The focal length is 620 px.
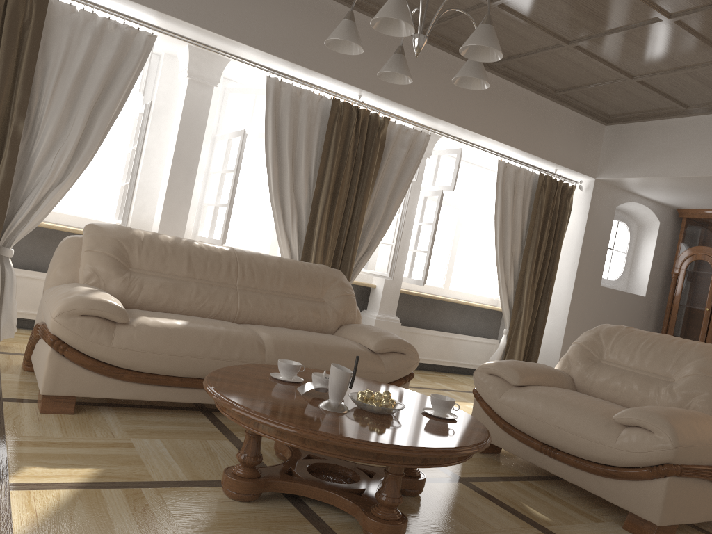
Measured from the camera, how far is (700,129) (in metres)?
5.46

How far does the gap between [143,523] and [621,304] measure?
236 inches

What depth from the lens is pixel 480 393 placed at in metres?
3.65

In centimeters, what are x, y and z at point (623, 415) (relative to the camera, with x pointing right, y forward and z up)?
(126, 290, -70)

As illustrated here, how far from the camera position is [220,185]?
4988 millimetres

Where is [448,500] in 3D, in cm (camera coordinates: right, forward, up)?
(41, 272, -103)

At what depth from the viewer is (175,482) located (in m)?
2.32

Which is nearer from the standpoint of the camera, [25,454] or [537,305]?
[25,454]

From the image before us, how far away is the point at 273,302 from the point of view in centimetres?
388

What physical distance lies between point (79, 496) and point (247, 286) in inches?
76.4

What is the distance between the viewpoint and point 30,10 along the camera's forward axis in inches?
147

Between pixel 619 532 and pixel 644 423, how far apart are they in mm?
493

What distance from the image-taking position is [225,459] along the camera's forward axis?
2.66 metres

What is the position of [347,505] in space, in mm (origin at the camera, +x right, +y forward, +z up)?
(-32, 2261, -873)

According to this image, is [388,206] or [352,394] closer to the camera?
[352,394]

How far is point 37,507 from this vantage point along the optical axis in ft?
6.29

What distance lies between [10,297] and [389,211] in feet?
9.56

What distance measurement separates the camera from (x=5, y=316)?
3.88m

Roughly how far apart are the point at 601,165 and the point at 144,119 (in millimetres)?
4440

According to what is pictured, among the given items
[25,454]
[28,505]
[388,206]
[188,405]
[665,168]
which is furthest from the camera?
[665,168]

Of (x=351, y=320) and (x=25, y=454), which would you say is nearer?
(x=25, y=454)

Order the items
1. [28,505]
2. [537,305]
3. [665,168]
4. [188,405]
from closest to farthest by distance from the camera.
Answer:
[28,505], [188,405], [665,168], [537,305]

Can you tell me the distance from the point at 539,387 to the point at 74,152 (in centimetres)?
325
